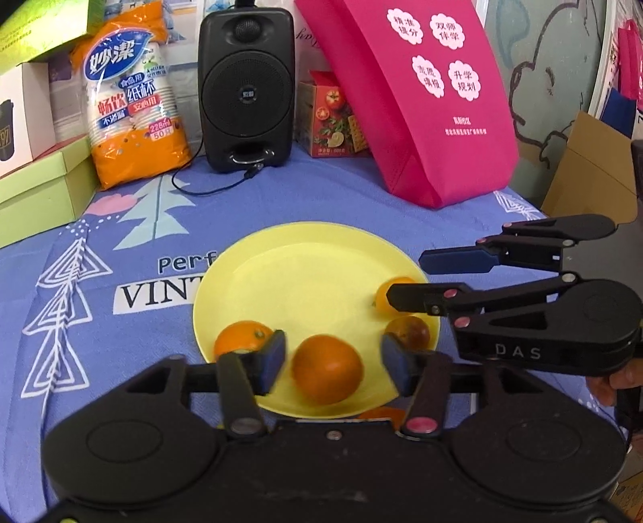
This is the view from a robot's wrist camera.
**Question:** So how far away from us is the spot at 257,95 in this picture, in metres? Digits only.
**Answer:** 0.329

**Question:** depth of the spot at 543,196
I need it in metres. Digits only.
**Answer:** 1.017

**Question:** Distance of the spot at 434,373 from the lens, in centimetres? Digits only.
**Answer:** 8.8

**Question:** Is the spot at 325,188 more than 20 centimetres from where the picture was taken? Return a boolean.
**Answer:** True

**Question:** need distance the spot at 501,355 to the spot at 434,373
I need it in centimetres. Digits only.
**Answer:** 4.2

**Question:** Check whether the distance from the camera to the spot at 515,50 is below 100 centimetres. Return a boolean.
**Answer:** True

